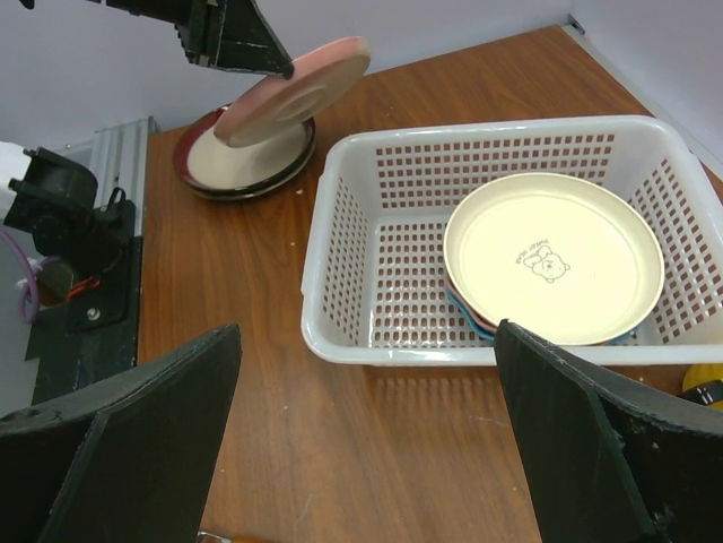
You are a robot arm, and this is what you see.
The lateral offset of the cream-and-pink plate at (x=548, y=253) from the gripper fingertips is 18 cm right.
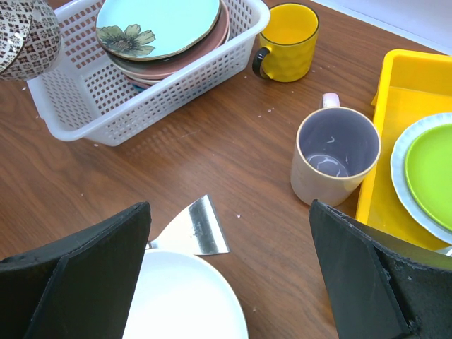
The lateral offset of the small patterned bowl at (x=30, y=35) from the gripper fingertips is 19 cm left.
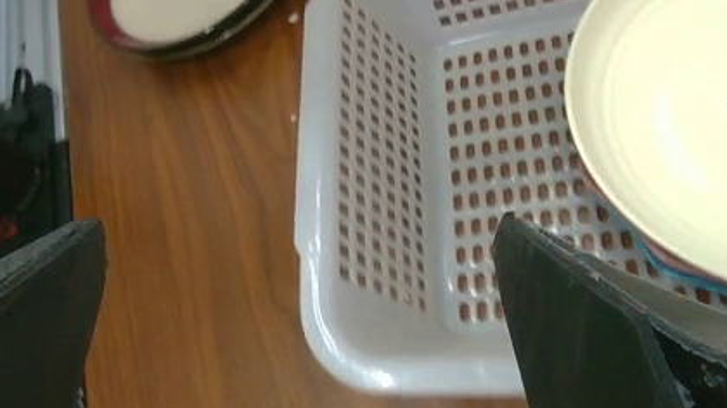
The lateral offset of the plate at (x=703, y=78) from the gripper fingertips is 19 cm right.
